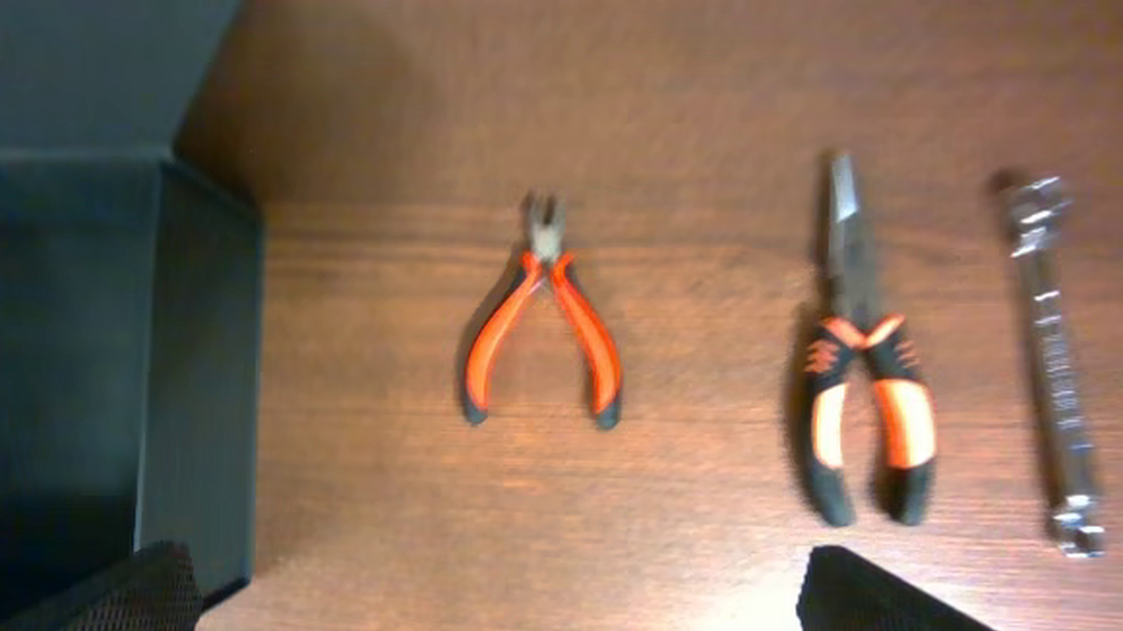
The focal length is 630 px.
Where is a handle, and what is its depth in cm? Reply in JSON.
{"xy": [595, 341], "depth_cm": 28.7}
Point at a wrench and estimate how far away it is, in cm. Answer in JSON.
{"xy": [1038, 202], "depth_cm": 28.6}
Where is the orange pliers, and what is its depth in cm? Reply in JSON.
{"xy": [545, 260], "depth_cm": 29.6}
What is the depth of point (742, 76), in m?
0.304
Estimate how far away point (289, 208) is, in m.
0.318
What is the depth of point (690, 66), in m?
0.307
